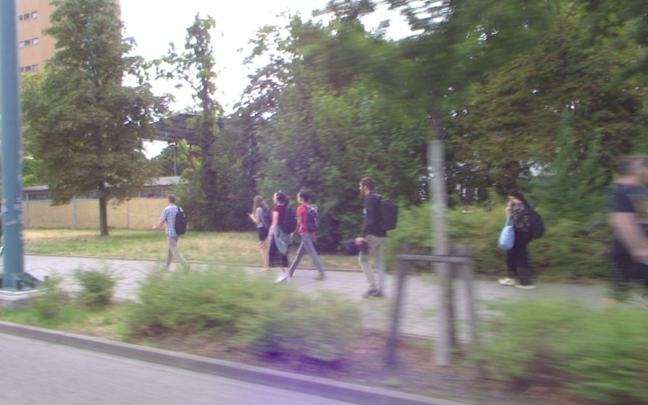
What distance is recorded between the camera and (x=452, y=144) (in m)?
25.3

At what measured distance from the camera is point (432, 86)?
5.16 meters

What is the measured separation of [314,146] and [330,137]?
610 millimetres

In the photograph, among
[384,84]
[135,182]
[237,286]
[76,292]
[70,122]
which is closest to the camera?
[384,84]

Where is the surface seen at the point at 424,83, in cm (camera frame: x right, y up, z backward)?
(91, 104, -521)

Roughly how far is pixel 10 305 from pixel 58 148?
57.1 ft

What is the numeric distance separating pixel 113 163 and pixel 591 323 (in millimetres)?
21892

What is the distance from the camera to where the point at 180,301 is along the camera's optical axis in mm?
6832

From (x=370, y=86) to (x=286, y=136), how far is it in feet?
40.1

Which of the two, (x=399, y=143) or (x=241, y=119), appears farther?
(x=241, y=119)

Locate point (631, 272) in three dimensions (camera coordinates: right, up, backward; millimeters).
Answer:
(2996, -665, -5673)

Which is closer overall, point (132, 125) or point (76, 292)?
point (76, 292)

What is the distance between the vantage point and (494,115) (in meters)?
20.5

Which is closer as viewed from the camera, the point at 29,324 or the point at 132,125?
the point at 29,324

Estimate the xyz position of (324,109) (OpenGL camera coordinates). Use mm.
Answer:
(-14, 2510, -15766)

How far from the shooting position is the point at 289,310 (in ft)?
18.3

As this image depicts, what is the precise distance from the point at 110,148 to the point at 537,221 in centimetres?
2025

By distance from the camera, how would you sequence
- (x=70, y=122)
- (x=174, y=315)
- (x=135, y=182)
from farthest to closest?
(x=135, y=182)
(x=70, y=122)
(x=174, y=315)

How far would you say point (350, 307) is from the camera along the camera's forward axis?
5298mm

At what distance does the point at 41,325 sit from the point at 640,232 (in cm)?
717

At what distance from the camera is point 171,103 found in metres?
25.7

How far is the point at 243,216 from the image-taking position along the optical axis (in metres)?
30.2

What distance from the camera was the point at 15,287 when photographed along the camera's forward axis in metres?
8.68
